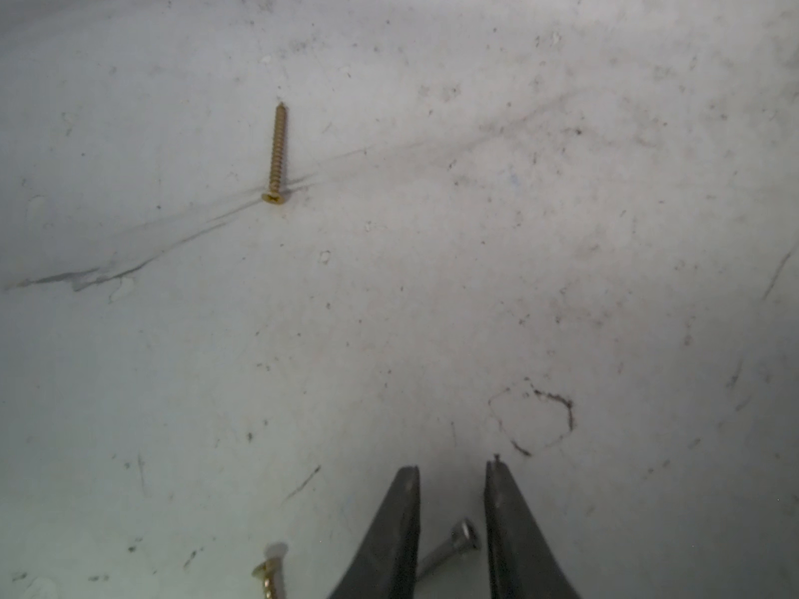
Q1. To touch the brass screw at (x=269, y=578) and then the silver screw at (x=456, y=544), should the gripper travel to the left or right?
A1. right

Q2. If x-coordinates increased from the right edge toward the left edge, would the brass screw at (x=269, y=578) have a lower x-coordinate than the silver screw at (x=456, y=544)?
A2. no

